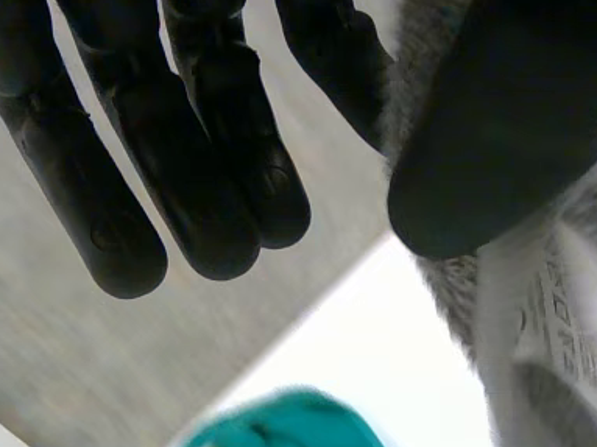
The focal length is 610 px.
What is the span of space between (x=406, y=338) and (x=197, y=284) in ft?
0.915

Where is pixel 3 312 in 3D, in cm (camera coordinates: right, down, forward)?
(-32.4, 9.8, 66.1)

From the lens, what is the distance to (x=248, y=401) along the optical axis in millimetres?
671

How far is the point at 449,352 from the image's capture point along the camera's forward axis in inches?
19.12

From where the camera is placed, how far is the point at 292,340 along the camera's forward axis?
72.3 centimetres

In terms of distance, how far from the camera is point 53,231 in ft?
2.193

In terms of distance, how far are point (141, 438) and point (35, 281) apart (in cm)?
22.7

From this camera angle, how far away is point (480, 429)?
0.397 metres

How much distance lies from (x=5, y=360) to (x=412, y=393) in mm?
459

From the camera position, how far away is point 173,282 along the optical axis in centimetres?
71.2

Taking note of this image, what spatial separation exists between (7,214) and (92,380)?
21.0 centimetres

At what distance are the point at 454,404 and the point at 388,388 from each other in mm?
80

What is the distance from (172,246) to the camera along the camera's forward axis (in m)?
0.707

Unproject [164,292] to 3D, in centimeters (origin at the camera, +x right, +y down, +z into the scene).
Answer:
(-15.7, 8.1, 71.0)

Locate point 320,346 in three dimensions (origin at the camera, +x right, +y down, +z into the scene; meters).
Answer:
(0.024, 0.135, 0.659)

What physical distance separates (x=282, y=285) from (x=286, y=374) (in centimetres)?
12.6

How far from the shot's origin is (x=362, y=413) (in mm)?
499

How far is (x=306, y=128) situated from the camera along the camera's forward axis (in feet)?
2.428
